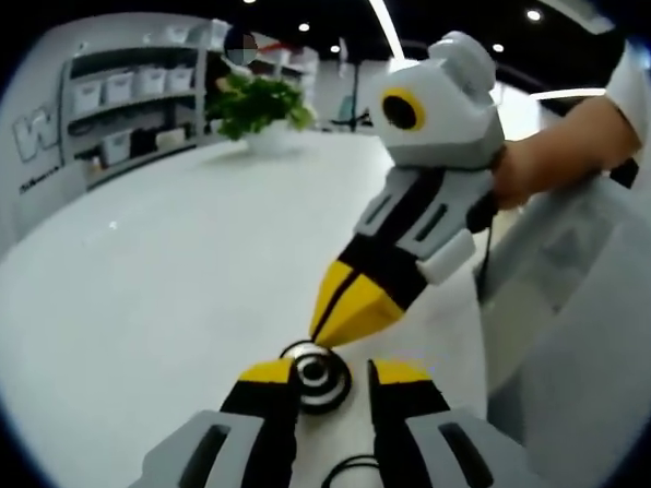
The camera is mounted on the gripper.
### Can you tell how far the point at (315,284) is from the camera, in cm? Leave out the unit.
21.7

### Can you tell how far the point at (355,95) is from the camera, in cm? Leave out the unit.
175.4

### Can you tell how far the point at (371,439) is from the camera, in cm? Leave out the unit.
10.0

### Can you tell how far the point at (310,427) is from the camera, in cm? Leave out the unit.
10.7

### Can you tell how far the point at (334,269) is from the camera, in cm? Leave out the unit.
13.8

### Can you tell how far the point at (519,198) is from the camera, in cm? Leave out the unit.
12.7

